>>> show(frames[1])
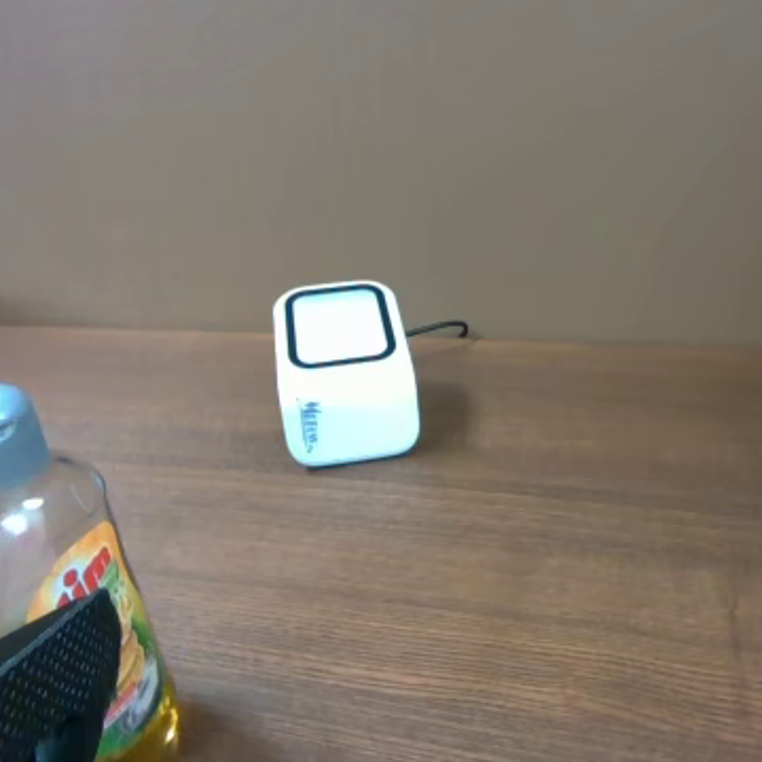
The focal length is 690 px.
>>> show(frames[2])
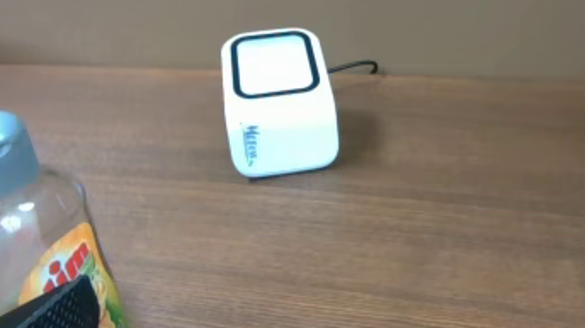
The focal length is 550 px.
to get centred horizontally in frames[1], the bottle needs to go right.
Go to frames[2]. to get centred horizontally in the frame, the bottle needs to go right.
